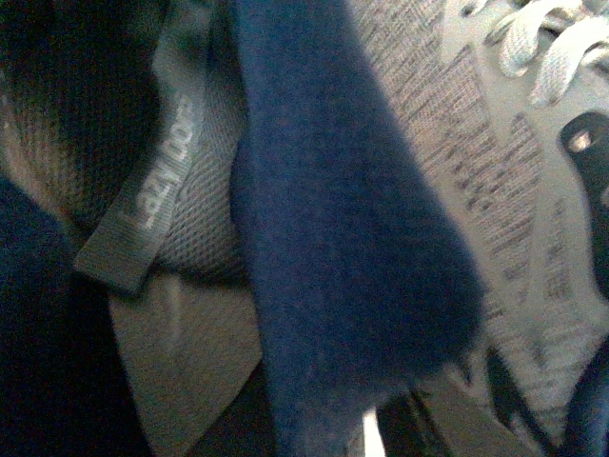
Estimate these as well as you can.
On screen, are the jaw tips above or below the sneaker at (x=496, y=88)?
Below
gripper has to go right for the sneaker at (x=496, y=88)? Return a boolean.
True
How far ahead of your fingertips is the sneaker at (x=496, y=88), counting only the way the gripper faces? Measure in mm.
22 mm
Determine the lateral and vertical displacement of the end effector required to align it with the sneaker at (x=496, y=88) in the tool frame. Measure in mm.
Right 39 mm, then up 54 mm
